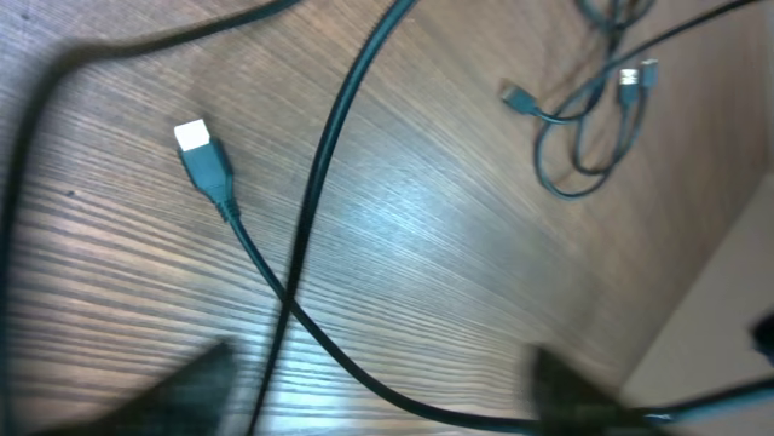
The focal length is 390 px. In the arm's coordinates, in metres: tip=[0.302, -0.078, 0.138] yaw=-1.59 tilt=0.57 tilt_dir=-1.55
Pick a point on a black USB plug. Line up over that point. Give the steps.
Black USB plug: at (202, 155)
Where the gripper would land: (234, 178)
Gap right in the picture: about -0.015 m
Gap up in the picture: about 0.019 m
Picture right, in the arm's axes = (cos(yaw), sin(yaw)) = (cos(-1.59), sin(-1.59)) = (-0.019, -1.000)
Picture up, in the arm's axes = (-sin(yaw), cos(yaw)) = (1.000, -0.019)
Move = gap right * picture right + gap up * picture up = -0.015 * (-0.019, -1.000) + 0.019 * (1.000, -0.019) = (0.019, 0.015) m
Target = tip + move = (0.302, -0.078) + (0.019, 0.015) = (0.321, -0.063) m
Length of the move = sqrt(0.019^2 + 0.015^2) = 0.024 m
Already lined up (within 0.02 m)? 0.024 >= 0.02, so no
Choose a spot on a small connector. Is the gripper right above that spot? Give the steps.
Small connector: at (520, 101)
Where the gripper would land: (234, 178)
Gap right in the picture: about 0.224 m
Gap up in the picture: about 0.026 m
Picture right, in the arm's axes = (cos(yaw), sin(yaw)) = (cos(-1.59), sin(-1.59)) = (-0.019, -1.000)
Picture up, in the arm's axes = (-sin(yaw), cos(yaw)) = (1.000, -0.019)
Move = gap right * picture right + gap up * picture up = 0.224 * (-0.019, -1.000) + 0.026 * (1.000, -0.019) = (0.022, -0.224) m
Target = tip + move = (0.302, -0.078) + (0.022, -0.224) = (0.324, -0.302) m
Length of the move = sqrt(0.022^2 + (-0.224)^2) = 0.225 m
Lined up (within 0.02 m)? 0.225 >= 0.02, so no
